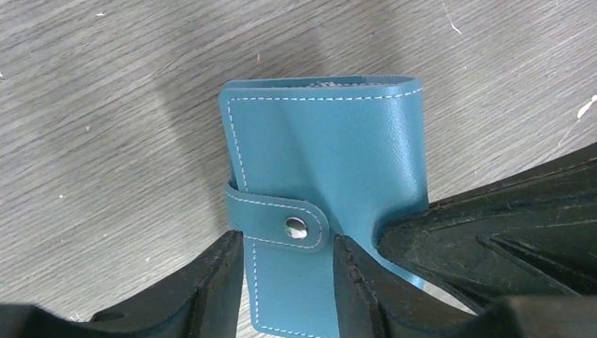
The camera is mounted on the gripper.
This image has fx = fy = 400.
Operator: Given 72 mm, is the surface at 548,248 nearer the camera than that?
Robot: Nope
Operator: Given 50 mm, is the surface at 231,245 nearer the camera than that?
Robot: Nope
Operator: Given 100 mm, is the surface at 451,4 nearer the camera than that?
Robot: Nope
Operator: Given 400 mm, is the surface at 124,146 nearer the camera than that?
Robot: Yep
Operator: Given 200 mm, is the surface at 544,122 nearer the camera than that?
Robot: Nope
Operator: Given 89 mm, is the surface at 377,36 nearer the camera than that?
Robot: Nope
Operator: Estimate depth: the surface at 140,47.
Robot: 168 mm
